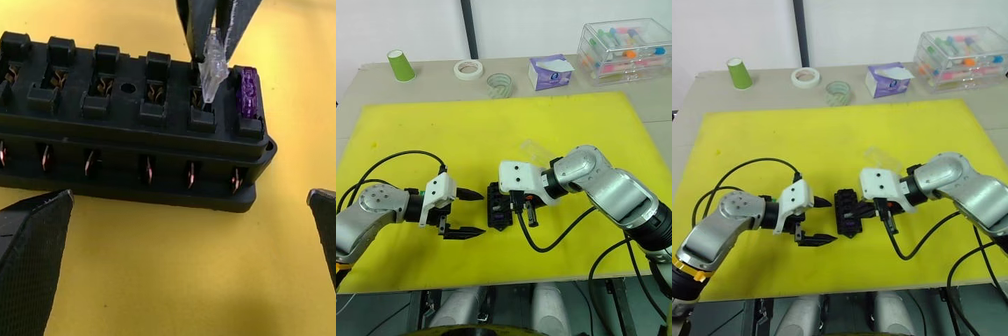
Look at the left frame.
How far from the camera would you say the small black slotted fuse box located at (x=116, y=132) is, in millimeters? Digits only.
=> 102
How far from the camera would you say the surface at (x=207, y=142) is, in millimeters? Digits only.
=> 104
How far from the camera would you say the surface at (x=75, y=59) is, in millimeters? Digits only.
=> 116
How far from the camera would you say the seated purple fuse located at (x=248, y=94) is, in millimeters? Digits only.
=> 108
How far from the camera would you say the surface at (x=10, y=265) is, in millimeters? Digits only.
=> 63
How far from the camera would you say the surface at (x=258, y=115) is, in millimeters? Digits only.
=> 109
